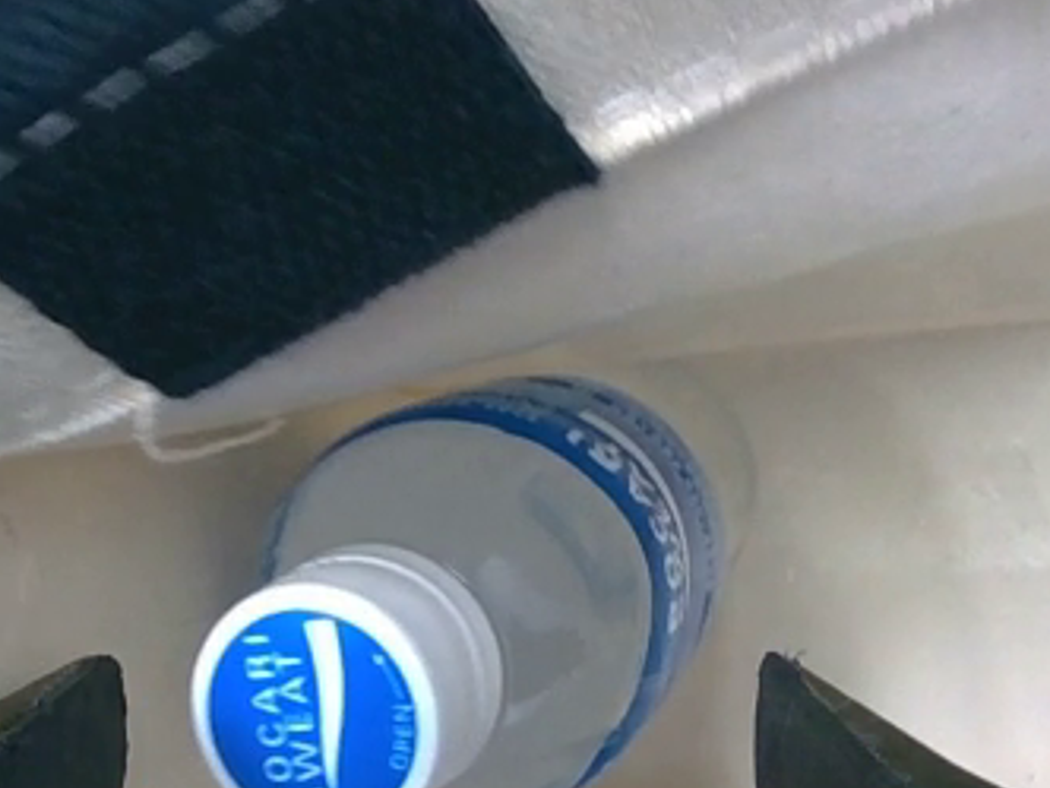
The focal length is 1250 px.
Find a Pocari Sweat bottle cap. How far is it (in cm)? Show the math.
Pixel: (349, 681)
Edges: (223, 780), (472, 602)
Size in the image = sqrt((472 - 223)^2 + (780 - 602)^2) = 306 px
True size: about 3.4 cm
Distance = focal length * true size / size in the image = 1250 * 3.4 / 306 = 13.9 cm
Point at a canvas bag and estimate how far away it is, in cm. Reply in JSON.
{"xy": [912, 64], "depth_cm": 9.0}
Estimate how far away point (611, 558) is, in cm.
16.0
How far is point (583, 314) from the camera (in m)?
0.118
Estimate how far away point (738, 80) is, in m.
0.088
